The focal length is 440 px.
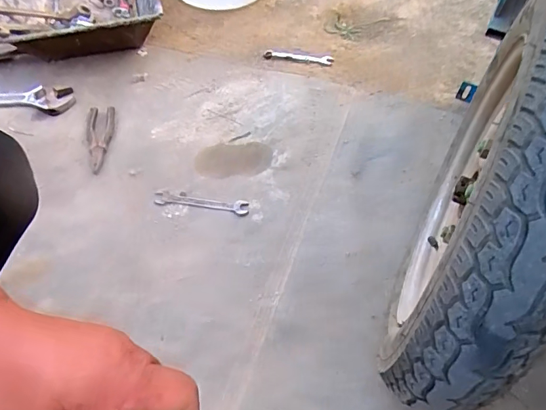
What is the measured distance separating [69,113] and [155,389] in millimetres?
761

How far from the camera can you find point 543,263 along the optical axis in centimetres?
26.5

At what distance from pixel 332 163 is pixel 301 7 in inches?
19.26

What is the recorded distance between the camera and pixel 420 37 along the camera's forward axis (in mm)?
996

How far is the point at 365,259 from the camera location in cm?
66.8

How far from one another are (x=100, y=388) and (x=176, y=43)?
0.924 metres

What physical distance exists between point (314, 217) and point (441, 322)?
1.338 feet

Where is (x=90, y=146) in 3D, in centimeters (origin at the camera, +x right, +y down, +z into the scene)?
(-33.1, -10.7, 80.0)

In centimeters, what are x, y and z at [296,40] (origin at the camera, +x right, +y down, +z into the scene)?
(5.3, -37.4, 100.7)

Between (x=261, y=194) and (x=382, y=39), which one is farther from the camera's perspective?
(x=382, y=39)

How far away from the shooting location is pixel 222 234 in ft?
2.276

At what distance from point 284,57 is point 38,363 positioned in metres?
0.859

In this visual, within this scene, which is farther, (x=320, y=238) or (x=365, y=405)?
(x=320, y=238)

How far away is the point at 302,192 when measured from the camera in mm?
736

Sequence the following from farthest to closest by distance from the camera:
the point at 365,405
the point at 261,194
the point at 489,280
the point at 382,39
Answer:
the point at 382,39
the point at 261,194
the point at 365,405
the point at 489,280

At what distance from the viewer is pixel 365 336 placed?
1.944 ft

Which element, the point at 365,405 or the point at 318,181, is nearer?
the point at 365,405

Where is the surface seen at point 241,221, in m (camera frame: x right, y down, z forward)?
(-0.051, 0.027, 0.714)

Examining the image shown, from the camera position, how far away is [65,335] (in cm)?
23.0

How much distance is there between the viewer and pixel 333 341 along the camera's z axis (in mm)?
591

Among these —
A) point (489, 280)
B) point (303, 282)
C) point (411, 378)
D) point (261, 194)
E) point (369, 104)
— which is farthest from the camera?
point (369, 104)

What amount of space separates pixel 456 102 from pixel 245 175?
17.48 inches

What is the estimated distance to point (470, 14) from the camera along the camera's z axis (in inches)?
39.57
